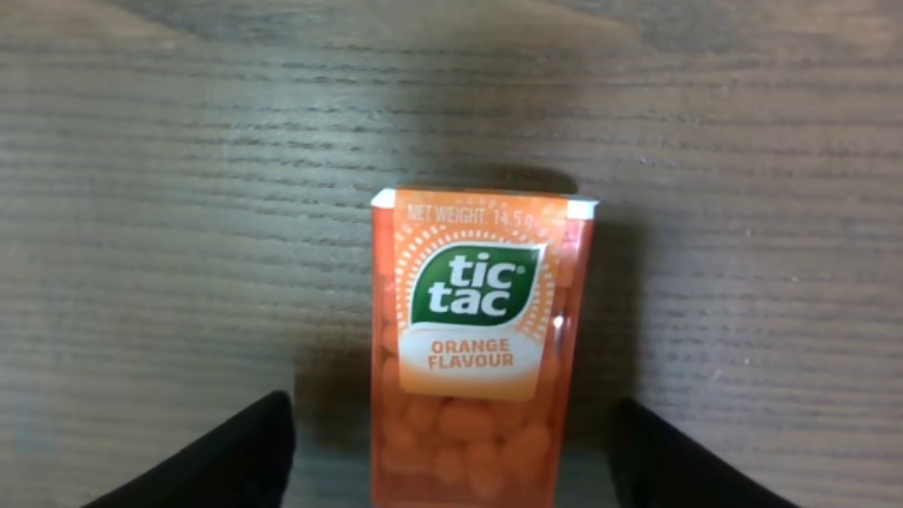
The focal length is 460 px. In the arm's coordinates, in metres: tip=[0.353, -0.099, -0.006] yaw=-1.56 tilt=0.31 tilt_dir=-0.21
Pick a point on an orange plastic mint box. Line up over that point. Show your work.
Orange plastic mint box: at (480, 352)
Going straight down, the gripper lands at: (442, 424)
Gap right in the image ≈ 0.007 m
Gap up in the image ≈ 0.021 m
Image right, in the arm's axes = (cos(yaw), sin(yaw)) = (cos(-1.56), sin(-1.56)) = (0.011, -1.000)
Image up, in the arm's axes = (-sin(yaw), cos(yaw)) = (1.000, 0.011)
Move = gap right · image right + gap up · image up = 0.007 · (0.011, -1.000) + 0.021 · (1.000, 0.011) = (0.021, -0.007) m
Target = tip + move = (0.353, -0.099) + (0.021, -0.007) = (0.374, -0.106) m
Distance to move = √(0.021² + (-0.007)²) = 0.022 m
Lined up to begin with (within 0.02 m)? 0.022 ≥ 0.02, so no
